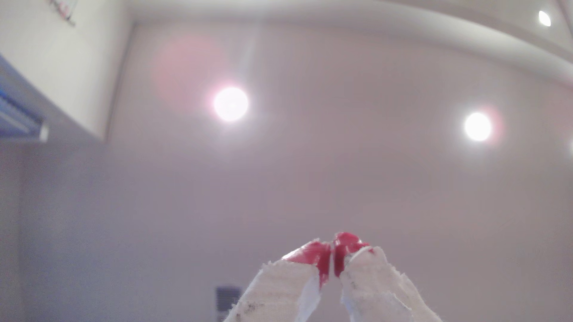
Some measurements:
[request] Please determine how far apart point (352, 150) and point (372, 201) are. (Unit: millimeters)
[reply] 156 mm.
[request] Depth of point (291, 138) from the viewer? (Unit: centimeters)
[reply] 103.6 cm.
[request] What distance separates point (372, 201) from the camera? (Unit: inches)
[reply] 40.3 in.
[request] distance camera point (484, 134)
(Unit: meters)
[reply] 1.086 m.
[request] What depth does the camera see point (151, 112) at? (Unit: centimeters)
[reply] 101.2 cm.
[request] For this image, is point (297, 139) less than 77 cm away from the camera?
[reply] No.
